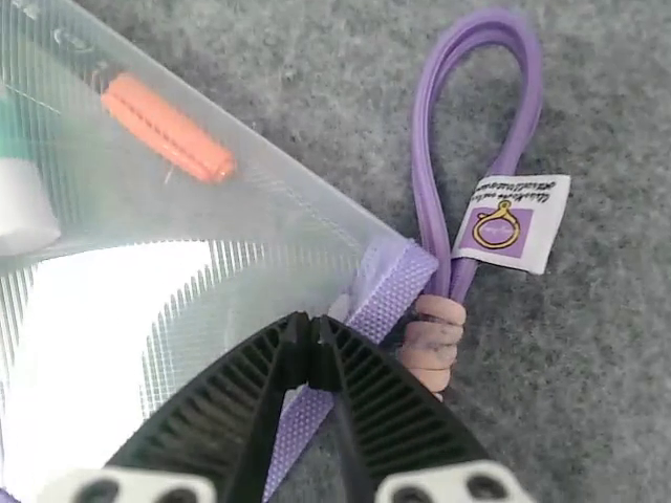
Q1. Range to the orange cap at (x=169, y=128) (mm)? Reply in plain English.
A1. The orange cap at (x=169, y=128) is at a depth of 153 millimetres.

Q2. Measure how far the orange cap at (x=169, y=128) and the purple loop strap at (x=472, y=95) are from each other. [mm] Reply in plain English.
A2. Between the orange cap at (x=169, y=128) and the purple loop strap at (x=472, y=95), the distance is 101 millimetres.

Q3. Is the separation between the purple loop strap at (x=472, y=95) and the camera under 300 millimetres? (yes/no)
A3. yes

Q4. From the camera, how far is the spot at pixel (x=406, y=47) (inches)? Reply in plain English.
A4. The estimated depth of the spot at pixel (x=406, y=47) from the camera is 6.3 inches.

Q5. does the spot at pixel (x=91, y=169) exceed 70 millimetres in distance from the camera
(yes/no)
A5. yes

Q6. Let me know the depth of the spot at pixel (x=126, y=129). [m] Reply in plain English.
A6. Looking through the camera, the spot at pixel (x=126, y=129) is about 0.159 metres away.

